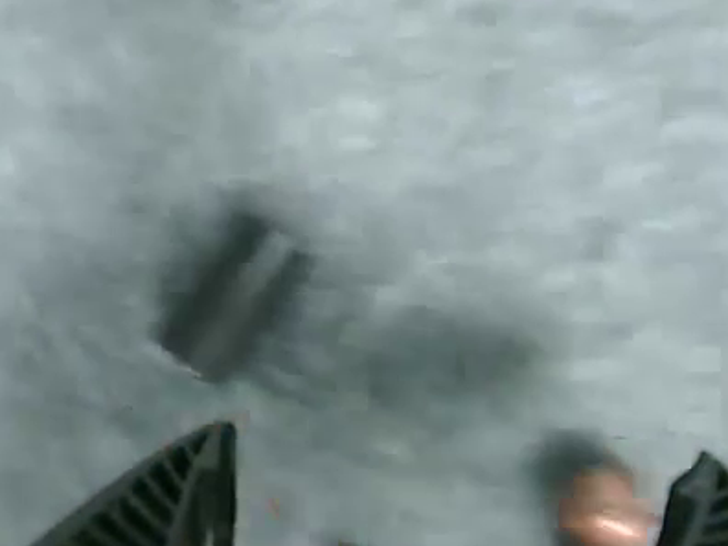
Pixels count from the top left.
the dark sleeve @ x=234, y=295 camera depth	18 cm.
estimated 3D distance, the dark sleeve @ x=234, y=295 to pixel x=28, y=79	8 cm.
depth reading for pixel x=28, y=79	21 cm.
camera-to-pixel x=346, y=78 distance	19 cm.
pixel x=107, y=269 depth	19 cm.
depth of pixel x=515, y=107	18 cm.
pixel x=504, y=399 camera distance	17 cm.
